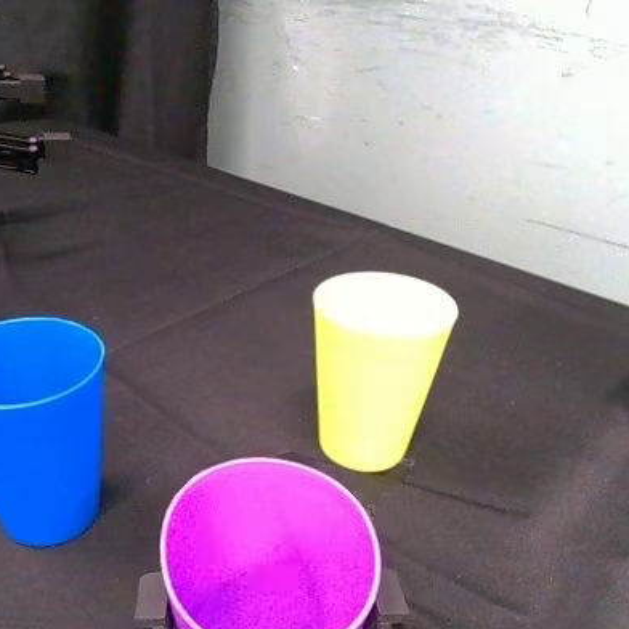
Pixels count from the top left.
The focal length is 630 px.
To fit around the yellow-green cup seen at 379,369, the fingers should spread 5.4 cm.
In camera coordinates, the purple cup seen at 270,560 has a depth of 19.2 cm.
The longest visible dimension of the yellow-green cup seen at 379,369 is 9.7 cm.
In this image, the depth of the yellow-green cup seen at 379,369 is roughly 26.8 cm.
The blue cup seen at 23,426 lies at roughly 22.0 cm from the camera.
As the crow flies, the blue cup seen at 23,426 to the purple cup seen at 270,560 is 9.7 cm.
